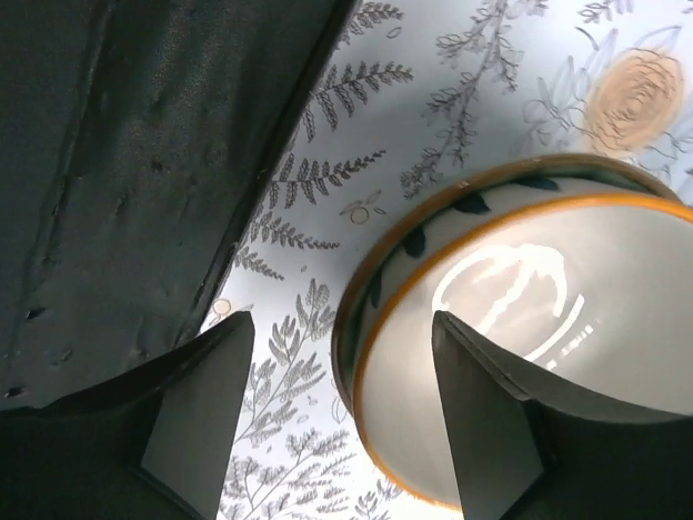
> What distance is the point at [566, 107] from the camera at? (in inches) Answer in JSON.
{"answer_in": 6.6}
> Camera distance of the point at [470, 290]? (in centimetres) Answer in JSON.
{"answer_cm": 16.5}
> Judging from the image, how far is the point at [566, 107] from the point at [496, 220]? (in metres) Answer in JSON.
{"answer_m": 0.096}
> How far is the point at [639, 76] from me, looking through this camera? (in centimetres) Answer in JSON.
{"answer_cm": 16.6}
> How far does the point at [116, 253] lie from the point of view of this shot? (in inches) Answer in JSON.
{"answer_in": 6.9}
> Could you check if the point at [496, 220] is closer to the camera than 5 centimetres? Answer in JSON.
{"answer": false}
